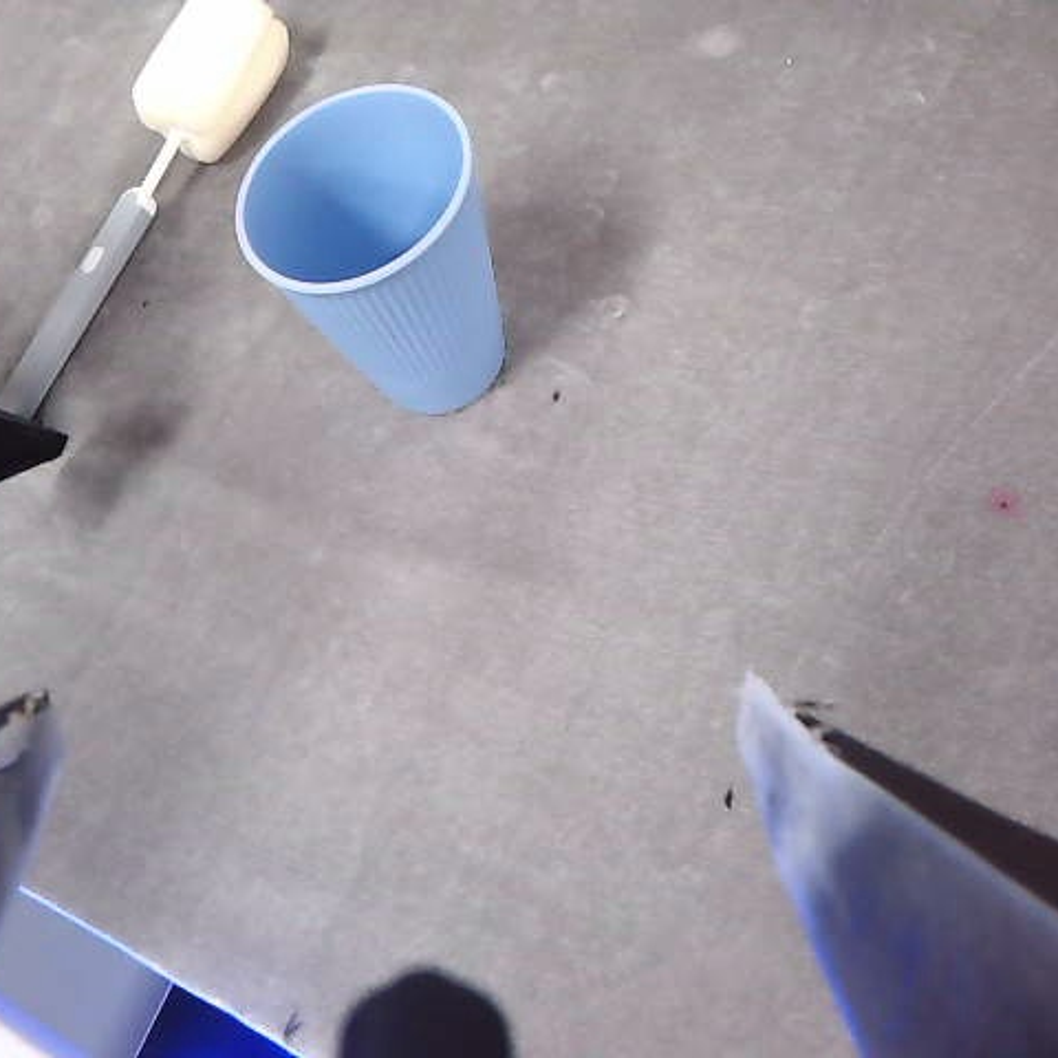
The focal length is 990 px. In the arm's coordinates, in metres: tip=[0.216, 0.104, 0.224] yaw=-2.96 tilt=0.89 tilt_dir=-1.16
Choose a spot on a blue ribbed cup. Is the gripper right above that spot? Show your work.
Blue ribbed cup: pixel (360, 214)
Where the gripper would land: (588, 914)
Error right in the picture ≈ -0.060 m
Error up in the picture ≈ 0.246 m
Picture right, in the arm's axes = (cos(yaw), sin(yaw)) = (cos(-2.96), sin(-2.96)) = (-0.984, -0.181)
Picture up, in the arm's axes = (-sin(yaw), cos(yaw)) = (0.181, -0.984)
Move = error right · picture right + error up · picture up = -0.060 · (-0.984, -0.181) + 0.246 · (0.181, -0.984) = (0.104, -0.231) m
Goal = tip + move = (0.216, 0.104) + (0.104, -0.231) = (0.320, -0.127) m
Distance to move = √(0.104² + (-0.231)²) = 0.253 m
Lined up (within 0.02 m)? 0.253 ≥ 0.02, so no
